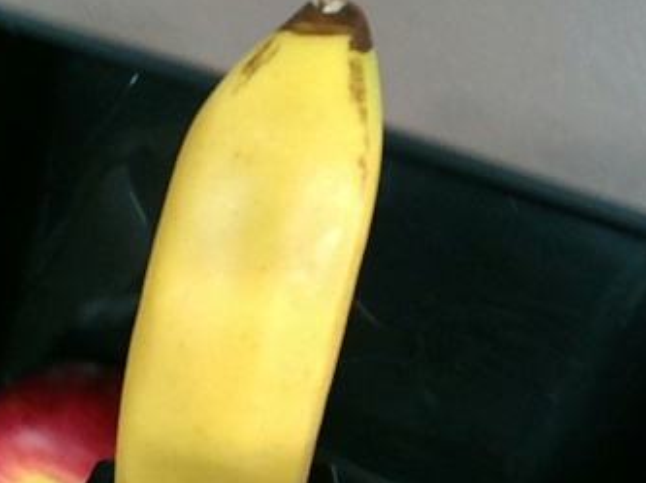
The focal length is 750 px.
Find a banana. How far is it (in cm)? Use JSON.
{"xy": [264, 224], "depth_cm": 12.0}
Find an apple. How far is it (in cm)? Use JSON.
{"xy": [35, 441], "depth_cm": 24.6}
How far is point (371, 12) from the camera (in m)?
0.26
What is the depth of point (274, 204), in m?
0.12
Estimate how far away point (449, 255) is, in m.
0.28
